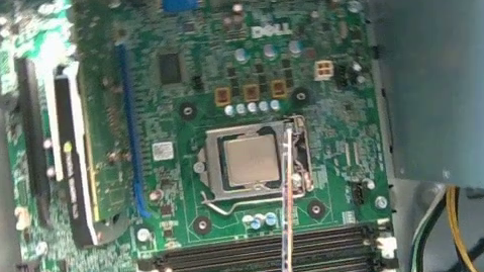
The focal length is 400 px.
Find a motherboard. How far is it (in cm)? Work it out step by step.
Location: (154, 102)
Edges: (11, 156), (379, 125)
Size in the image = √((379 − 11)² + (156 − 125)²) = 369 px
Actual size ≈ 24.3 cm
Depth = focal length × actual size / size in the image = 400 × 24.3 / 369 = 26.3 cm
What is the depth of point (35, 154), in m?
0.250
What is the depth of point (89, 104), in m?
0.195
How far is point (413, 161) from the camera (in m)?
0.241
